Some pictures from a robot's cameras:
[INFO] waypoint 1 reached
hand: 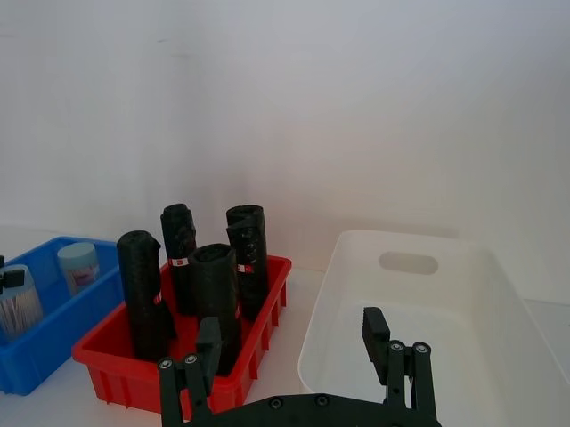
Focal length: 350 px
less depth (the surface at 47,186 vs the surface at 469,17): surface at 469,17
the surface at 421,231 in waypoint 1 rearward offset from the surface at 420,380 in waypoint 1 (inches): 16.3
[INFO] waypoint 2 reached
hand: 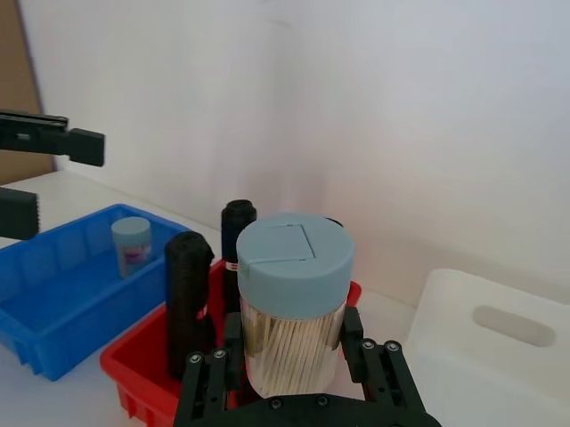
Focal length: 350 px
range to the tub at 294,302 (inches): 5.0
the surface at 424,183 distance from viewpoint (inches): 17.2
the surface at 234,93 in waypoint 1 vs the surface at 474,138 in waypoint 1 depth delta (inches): 2.8
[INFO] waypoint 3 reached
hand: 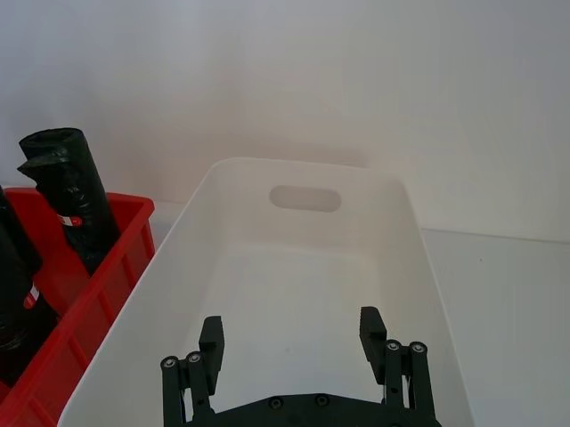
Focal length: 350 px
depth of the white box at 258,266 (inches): 15.5
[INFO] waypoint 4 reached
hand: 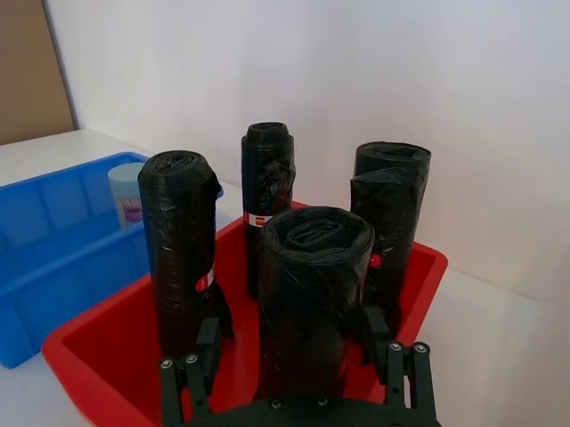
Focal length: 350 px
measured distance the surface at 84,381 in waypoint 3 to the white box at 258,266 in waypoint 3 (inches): 9.2
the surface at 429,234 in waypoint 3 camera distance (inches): 18.2
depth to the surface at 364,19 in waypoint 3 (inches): 13.2
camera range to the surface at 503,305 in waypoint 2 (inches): 14.8
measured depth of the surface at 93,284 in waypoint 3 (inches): 11.2
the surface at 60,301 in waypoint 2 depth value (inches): 17.8
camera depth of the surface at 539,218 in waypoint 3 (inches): 17.2
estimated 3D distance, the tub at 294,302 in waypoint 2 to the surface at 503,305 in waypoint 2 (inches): 13.7
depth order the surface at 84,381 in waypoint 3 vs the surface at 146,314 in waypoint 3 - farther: surface at 146,314 in waypoint 3
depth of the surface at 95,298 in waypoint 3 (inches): 11.2
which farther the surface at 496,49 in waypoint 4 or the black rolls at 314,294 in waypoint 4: surface at 496,49 in waypoint 4
